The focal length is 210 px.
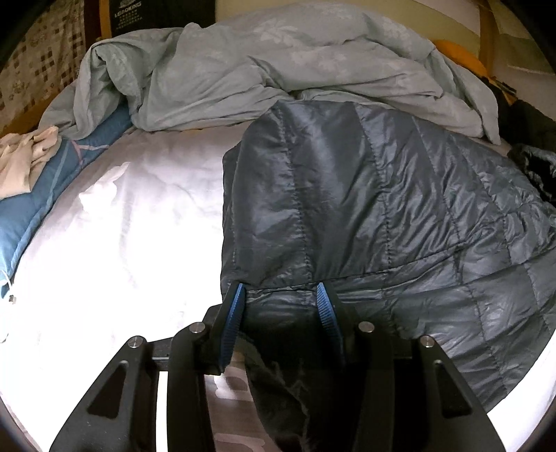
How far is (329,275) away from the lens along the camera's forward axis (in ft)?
0.375

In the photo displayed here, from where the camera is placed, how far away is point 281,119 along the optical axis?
14.0cm

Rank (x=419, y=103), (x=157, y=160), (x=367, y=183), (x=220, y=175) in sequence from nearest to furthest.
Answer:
(x=367, y=183) < (x=220, y=175) < (x=157, y=160) < (x=419, y=103)

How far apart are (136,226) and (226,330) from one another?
165 millimetres

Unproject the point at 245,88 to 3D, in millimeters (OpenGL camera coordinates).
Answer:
(-60, 273, -336)

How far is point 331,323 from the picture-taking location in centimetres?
8.3

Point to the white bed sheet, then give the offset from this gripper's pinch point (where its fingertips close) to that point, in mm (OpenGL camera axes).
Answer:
(122, 226), offset (-162, 41, -51)

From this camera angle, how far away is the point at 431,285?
0.337 feet

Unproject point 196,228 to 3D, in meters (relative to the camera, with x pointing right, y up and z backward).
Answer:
(-0.070, 0.003, -0.178)

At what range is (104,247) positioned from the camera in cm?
16.4

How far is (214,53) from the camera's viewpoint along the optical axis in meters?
0.366

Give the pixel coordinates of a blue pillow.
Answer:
(42, 195)

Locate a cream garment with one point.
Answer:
(24, 160)

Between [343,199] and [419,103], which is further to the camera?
[419,103]

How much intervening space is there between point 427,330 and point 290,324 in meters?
0.083

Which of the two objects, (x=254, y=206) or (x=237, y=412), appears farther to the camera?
(x=254, y=206)

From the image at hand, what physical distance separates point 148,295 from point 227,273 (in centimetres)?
6.9

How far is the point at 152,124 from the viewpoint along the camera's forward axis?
36.8 centimetres

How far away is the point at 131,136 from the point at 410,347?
0.579m

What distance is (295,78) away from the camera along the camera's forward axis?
1.179 ft

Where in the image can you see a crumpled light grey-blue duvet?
[278, 63]
